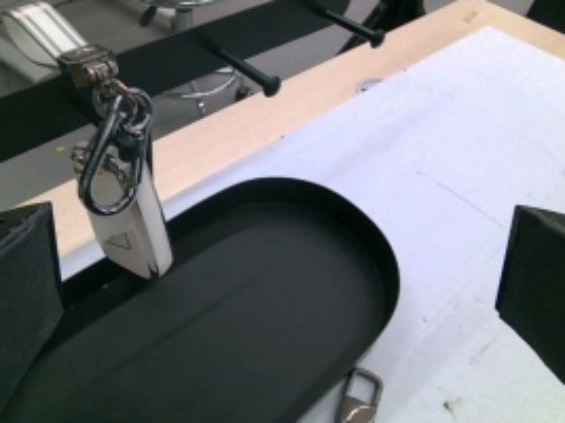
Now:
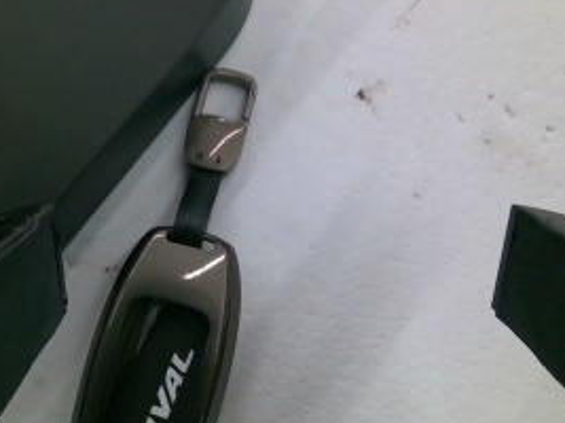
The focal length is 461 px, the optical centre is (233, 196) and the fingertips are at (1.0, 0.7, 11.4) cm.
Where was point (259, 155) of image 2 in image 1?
out of view
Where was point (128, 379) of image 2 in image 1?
out of view
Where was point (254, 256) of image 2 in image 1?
out of view
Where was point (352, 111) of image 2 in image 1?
[440, 415]
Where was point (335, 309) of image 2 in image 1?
out of view
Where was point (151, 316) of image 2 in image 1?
out of view
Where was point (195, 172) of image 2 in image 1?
out of view
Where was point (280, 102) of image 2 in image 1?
[395, 398]
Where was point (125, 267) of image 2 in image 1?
out of view
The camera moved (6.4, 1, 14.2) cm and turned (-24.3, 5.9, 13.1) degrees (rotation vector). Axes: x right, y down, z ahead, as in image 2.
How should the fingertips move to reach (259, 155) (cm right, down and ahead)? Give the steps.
Match in image 1: out of view, so can't triangulate
Depth by eye ~ 17.0 cm
Right of the camera = (x - centre x) * depth / focal length = (259 - 233) * 17.0 / 461 = 1.0 cm
Down from the camera = (y - centre y) * depth / focal length = (155 - 196) * 17.0 / 461 = -1.5 cm
Offset = (right, down, depth) - fingertips = (1.0, -1.5, 17.0) - (1.0, 0.7, 11.4) = (0.0, -2.2, 5.6) cm
Between the fingers? no
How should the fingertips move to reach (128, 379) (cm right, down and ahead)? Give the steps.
Match in image 1: out of view, so can't triangulate
Depth by eye ~ 13.6 cm
Right of the camera = (x - centre x) * depth / focal length = (128 - 233) * 13.6 / 461 = -3.1 cm
Down from the camera = (y - centre y) * depth / focal length = (379 - 196) * 13.6 / 461 = 5.4 cm
Offset = (right, down, depth) - fingertips = (-3.1, 5.4, 13.6) - (1.0, 0.7, 11.4) = (-4.1, 4.7, 2.2) cm
Between the fingers? no
